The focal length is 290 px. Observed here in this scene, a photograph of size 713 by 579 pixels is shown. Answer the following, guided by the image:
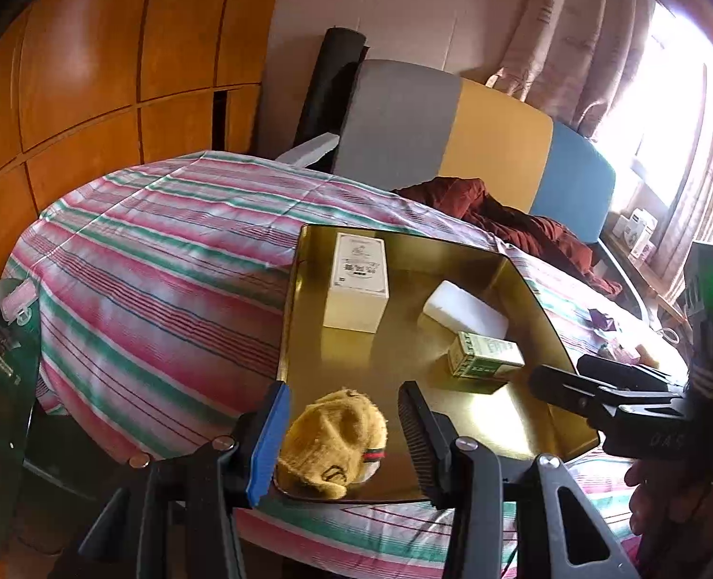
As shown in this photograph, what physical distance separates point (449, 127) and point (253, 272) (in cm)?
91.5

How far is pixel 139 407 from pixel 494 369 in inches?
12.62

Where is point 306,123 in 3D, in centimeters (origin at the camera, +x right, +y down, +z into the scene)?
(-19.1, -67.4, 102.9)

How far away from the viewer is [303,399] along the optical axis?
8.60 inches

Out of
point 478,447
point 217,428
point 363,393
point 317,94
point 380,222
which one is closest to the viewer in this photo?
point 478,447

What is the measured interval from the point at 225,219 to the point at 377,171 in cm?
75.3

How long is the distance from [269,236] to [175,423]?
271mm

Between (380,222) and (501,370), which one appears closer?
(501,370)

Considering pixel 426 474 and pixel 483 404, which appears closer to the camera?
pixel 426 474

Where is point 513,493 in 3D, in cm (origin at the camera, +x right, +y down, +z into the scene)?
(4.6, 5.6, 5.8)

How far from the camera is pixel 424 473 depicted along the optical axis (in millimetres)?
73

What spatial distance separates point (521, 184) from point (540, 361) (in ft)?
2.904

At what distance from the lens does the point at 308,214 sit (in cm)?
44.3

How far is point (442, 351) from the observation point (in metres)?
0.282

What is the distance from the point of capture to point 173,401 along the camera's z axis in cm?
18.8

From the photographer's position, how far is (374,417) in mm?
159

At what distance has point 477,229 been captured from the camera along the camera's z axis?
0.534 meters

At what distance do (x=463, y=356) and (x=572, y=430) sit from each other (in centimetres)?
14.7

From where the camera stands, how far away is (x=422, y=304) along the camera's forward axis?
0.333 meters

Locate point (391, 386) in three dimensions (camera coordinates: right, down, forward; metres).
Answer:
(0.031, 0.084, 0.244)

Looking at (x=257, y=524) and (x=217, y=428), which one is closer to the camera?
(x=257, y=524)

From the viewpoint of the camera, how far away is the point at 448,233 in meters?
0.482

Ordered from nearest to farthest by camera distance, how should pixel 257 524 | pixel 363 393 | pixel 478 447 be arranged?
1. pixel 478 447
2. pixel 257 524
3. pixel 363 393
